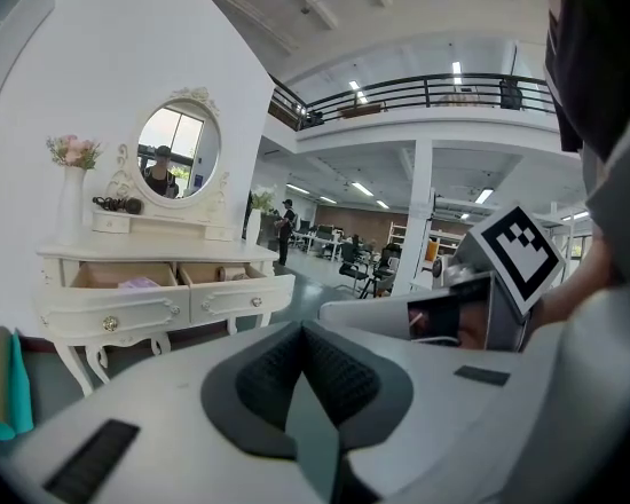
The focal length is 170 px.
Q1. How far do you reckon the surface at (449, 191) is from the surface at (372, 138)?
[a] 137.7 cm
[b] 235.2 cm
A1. [b] 235.2 cm

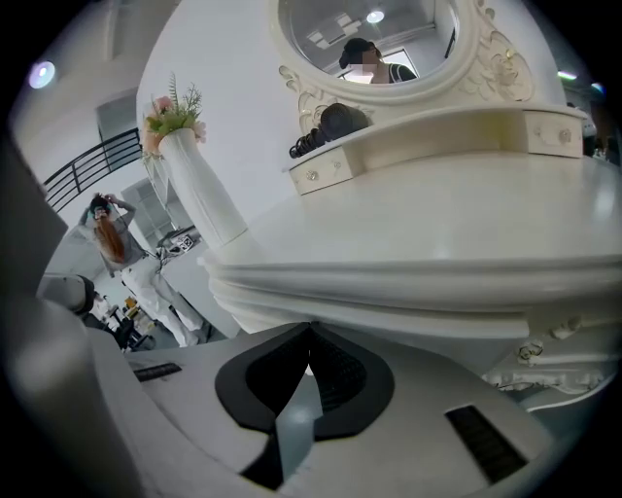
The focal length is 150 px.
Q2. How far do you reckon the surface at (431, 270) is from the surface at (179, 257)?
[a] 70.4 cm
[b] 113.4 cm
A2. [b] 113.4 cm

